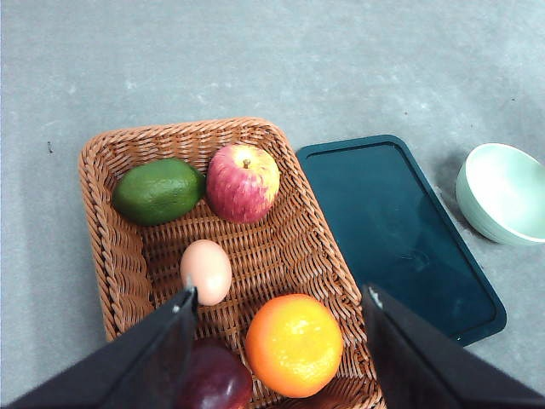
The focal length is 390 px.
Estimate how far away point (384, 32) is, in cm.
67.7
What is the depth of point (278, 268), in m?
0.390
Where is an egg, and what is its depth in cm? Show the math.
Location: (205, 263)
Opposite edges: (188, 247), (226, 294)
Size in pixels = sqrt((226 - 188)**2 + (294 - 247)**2) = 60 px
Real size ~ 5.3 cm
Depth = focal length * real size / size in pixels = 390 * 5.3 / 60 = 34.5 cm
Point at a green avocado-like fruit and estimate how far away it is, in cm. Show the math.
Location: (162, 189)
Opposite edges: (113, 205), (205, 178)
Size in pixels = sqrt((205 - 113)**2 + (205 - 178)**2) = 96 px
Real size ~ 8.5 cm
Depth = focal length * real size / size in pixels = 390 * 8.5 / 96 = 34.5 cm
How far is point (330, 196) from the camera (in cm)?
45.8
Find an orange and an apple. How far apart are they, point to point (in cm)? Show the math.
Orange: pixel (294, 336), depth ~ 29.6 cm
Apple: pixel (243, 178), depth ~ 34.8 cm
Offset in the image plane ~ 13.2 cm
Depth offset = 34.8 - 29.6 = 5.2 cm
Straight-line distance = sqrt(offset in the image plane**2 + depth offset**2) = sqrt(13.2**2 + 5.2**2) = 14.2 cm
